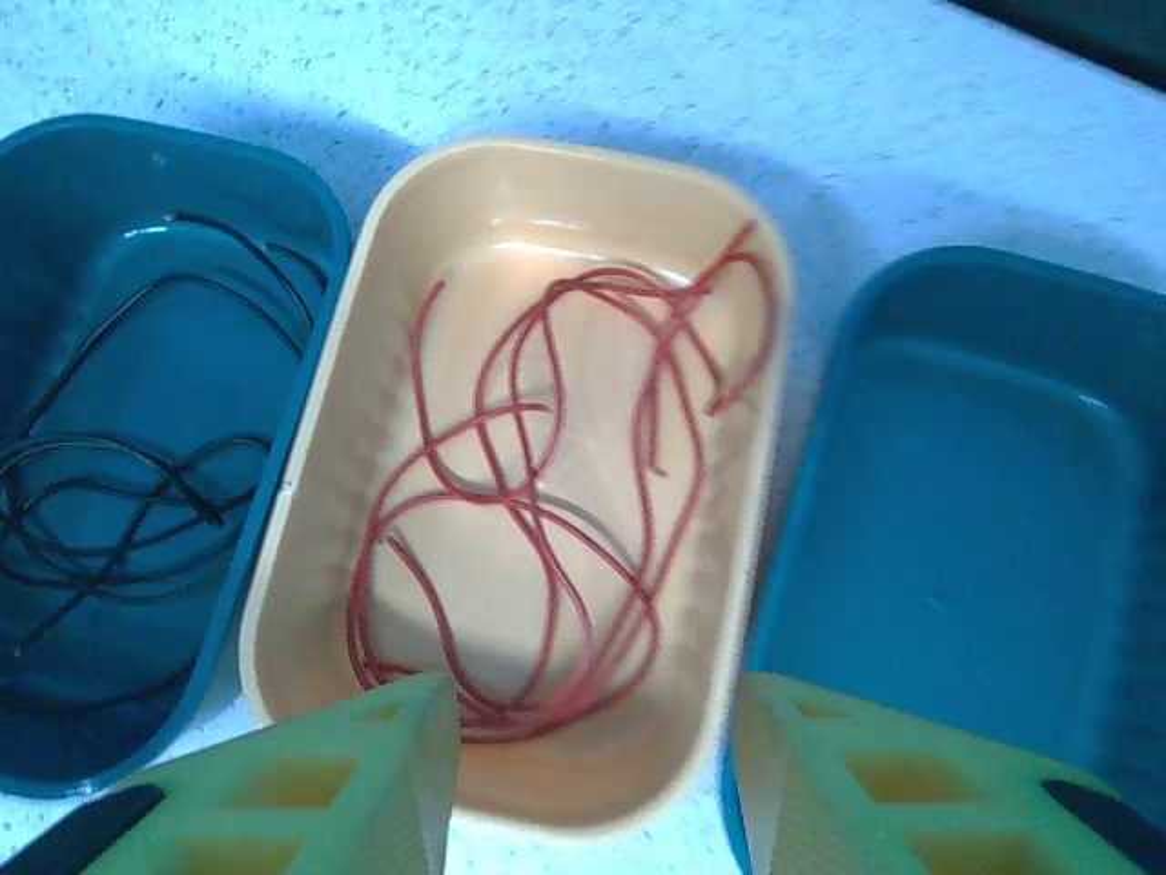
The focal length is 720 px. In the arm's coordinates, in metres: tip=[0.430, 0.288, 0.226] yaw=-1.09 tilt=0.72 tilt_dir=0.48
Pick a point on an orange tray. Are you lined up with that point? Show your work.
Orange tray: pixel (474, 201)
Going straight down, the gripper lands at: (597, 659)
Gap right in the image ≈ -0.050 m
Gap up in the image ≈ 0.186 m
Image right, in the arm's axes = (cos(yaw), sin(yaw)) = (cos(-1.09), sin(-1.09)) = (0.462, -0.887)
Image up, in the arm's axes = (-sin(yaw), cos(yaw)) = (0.887, 0.462)
Move = gap right * image right + gap up * image up = -0.050 * (0.462, -0.887) + 0.186 * (0.887, 0.462) = (0.142, 0.130) m
Target = tip + move = (0.430, 0.288) + (0.142, 0.130) = (0.572, 0.418) m
Length of the move = sqrt(0.142^2 + 0.130^2) = 0.193 m
Lined up (within 0.02 m)? 0.193 >= 0.02, so no
